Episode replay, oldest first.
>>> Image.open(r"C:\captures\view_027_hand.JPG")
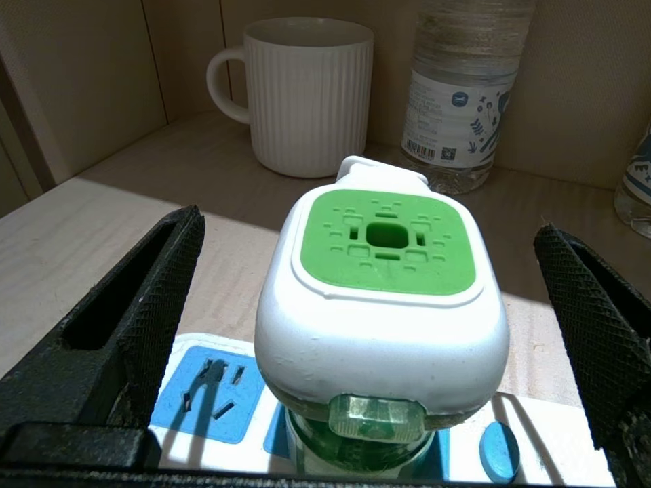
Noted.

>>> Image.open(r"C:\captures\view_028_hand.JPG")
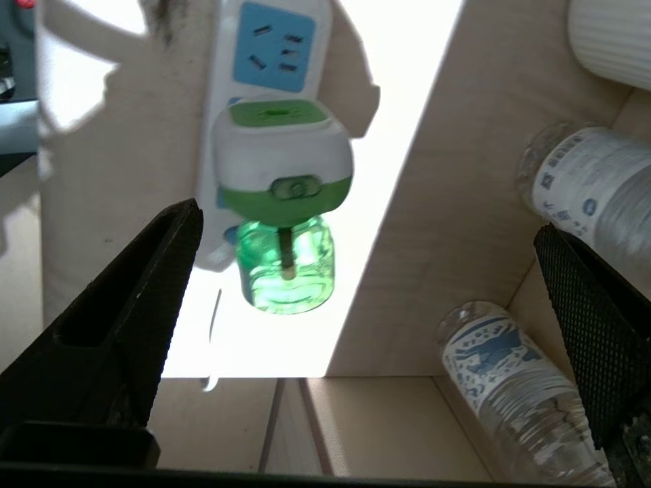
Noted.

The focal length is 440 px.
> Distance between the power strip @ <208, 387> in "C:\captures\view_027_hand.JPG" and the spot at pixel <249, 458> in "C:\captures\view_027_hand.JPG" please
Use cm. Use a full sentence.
The distance of the power strip @ <208, 387> in "C:\captures\view_027_hand.JPG" from the spot at pixel <249, 458> in "C:\captures\view_027_hand.JPG" is about 2.9 centimeters.
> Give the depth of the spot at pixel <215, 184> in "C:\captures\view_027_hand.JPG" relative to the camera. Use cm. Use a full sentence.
The spot at pixel <215, 184> in "C:\captures\view_027_hand.JPG" has a depth from the camera of 32.1 centimeters.
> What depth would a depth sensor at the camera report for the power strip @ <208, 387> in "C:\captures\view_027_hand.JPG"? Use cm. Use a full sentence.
The z-distance from the camera to the power strip @ <208, 387> in "C:\captures\view_027_hand.JPG" is 14.9 centimeters.
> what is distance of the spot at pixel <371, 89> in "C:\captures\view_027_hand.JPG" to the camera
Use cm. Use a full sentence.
The estimated depth of the spot at pixel <371, 89> in "C:\captures\view_027_hand.JPG" from the camera is 35.8 centimeters.
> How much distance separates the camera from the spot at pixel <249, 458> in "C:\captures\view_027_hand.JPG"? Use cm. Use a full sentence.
Along the camera's viewing axis, the spot at pixel <249, 458> in "C:\captures\view_027_hand.JPG" is 13.1 centimeters out.
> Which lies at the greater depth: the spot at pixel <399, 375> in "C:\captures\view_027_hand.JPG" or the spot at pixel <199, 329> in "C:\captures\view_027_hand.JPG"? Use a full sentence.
Of the spot at pixel <399, 375> in "C:\captures\view_027_hand.JPG" and the spot at pixel <199, 329> in "C:\captures\view_027_hand.JPG", the more remote from the camera is the spot at pixel <199, 329> in "C:\captures\view_027_hand.JPG".
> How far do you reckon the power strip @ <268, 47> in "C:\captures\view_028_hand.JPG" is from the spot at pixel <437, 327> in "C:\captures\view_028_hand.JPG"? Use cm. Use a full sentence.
Between the power strip @ <268, 47> in "C:\captures\view_028_hand.JPG" and the spot at pixel <437, 327> in "C:\captures\view_028_hand.JPG", the distance is 26.6 centimeters.
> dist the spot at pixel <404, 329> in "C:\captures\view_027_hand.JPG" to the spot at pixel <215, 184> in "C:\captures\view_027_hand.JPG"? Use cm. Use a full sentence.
Measured in 3D, the distance from the spot at pixel <404, 329> in "C:\captures\view_027_hand.JPG" to the spot at pixel <215, 184> in "C:\captures\view_027_hand.JPG" is 27.2 centimeters.
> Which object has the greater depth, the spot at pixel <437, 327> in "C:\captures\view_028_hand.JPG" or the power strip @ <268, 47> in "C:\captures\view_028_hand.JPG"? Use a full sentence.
Out of the spot at pixel <437, 327> in "C:\captures\view_028_hand.JPG" and the power strip @ <268, 47> in "C:\captures\view_028_hand.JPG", the one further from the camera is the spot at pixel <437, 327> in "C:\captures\view_028_hand.JPG".
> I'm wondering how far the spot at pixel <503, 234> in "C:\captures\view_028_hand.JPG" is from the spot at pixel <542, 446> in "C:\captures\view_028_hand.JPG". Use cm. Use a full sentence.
The distance of the spot at pixel <542, 446> in "C:\captures\view_028_hand.JPG" from the spot at pixel <503, 234> in "C:\captures\view_028_hand.JPG" is about 15.5 centimeters.
